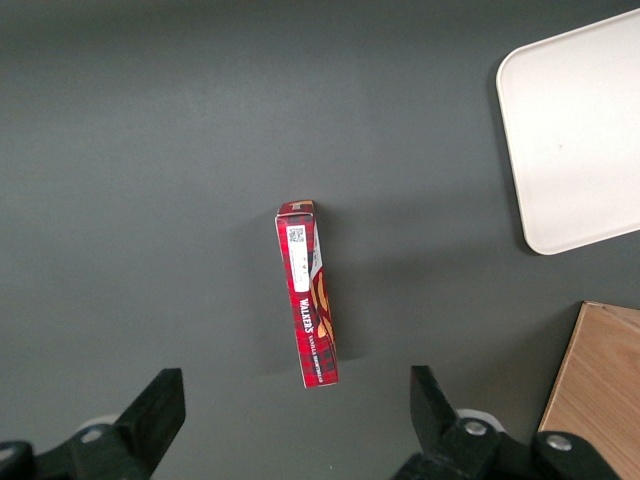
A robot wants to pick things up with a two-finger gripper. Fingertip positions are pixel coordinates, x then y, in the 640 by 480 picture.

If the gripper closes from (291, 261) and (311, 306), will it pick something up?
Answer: No

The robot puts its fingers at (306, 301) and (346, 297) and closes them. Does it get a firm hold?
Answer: No

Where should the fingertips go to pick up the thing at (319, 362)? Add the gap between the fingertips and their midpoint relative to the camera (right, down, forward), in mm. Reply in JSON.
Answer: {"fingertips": [[285, 301], [324, 296]], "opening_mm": 48, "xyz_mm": [-21, 64, 462]}

